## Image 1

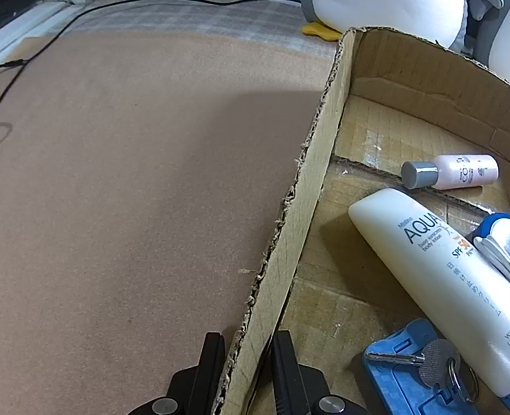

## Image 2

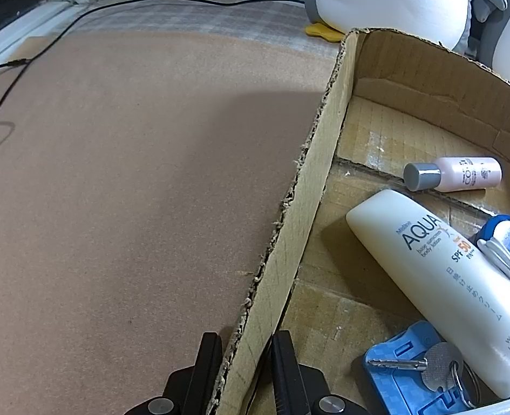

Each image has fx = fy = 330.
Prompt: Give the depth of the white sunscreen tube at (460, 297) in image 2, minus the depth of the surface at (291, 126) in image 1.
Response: -9.9 cm.

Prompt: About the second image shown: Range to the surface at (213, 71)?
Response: 25.2 cm.

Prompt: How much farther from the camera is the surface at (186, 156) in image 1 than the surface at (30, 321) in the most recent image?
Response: 6.5 cm.

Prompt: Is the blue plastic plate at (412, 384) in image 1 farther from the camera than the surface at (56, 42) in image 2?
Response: No.

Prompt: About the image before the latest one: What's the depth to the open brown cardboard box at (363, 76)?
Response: 22.7 cm.

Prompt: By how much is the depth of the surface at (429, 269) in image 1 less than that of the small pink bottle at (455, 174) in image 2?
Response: 3.6 cm.

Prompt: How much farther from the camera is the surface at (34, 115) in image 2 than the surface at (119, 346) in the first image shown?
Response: 9.7 cm.

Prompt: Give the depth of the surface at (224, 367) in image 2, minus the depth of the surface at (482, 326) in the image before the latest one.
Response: -3.7 cm.

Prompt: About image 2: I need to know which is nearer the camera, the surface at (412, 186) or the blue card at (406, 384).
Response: The blue card at (406, 384).

